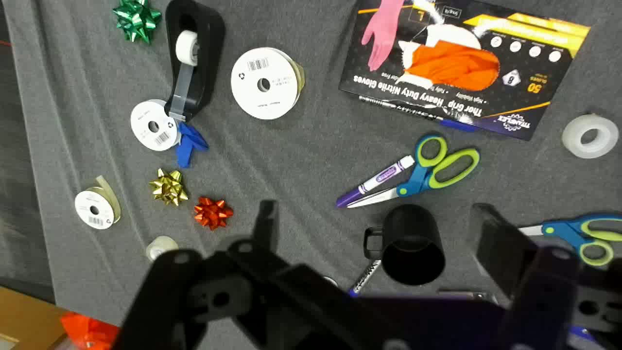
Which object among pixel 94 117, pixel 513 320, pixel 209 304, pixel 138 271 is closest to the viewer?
pixel 513 320

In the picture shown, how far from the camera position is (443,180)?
1.789ft

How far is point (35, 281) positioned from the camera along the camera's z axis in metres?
2.052

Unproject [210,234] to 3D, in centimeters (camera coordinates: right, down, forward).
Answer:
(-19.7, 11.3, 69.5)

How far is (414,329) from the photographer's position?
0.084 meters

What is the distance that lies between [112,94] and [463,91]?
564mm

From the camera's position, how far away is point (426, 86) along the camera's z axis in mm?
440

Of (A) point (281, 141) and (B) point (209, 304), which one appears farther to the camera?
(A) point (281, 141)

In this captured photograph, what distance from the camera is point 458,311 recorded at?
91 mm

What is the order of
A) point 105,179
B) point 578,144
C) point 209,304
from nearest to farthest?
point 209,304
point 578,144
point 105,179

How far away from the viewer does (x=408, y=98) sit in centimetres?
45.2

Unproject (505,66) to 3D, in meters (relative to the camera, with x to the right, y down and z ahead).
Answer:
(0.224, -0.126, 0.412)

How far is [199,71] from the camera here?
52.6 centimetres

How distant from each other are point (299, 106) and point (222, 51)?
5.62 inches

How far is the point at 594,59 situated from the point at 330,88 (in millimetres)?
335

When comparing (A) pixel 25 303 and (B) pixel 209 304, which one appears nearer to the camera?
(B) pixel 209 304

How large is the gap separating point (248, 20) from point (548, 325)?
0.531m

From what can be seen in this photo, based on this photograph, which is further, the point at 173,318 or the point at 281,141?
the point at 281,141

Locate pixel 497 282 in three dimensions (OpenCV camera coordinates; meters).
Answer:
(0.071, 0.041, 0.136)

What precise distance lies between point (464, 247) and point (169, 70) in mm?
559

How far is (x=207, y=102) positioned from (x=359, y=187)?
28.4cm

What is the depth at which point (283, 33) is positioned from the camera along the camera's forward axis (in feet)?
1.687

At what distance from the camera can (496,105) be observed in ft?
1.417
